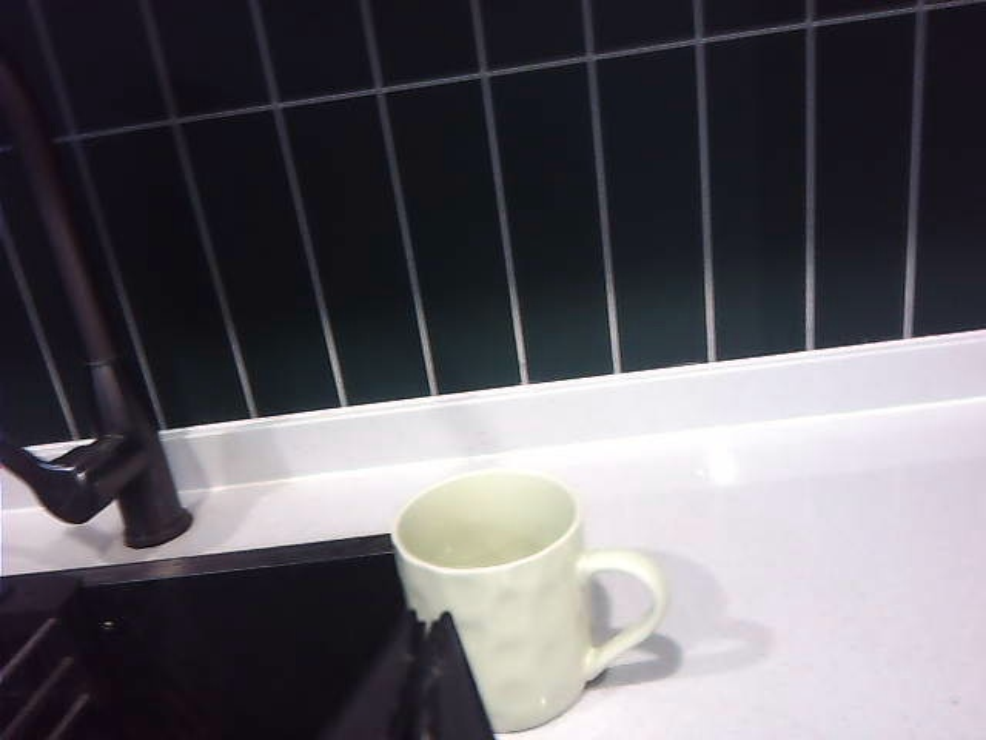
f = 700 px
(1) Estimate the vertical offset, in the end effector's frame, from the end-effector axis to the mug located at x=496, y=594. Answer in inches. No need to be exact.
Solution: 6 inches down
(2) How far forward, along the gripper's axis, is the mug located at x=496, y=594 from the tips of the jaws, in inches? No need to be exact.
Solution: 5 inches
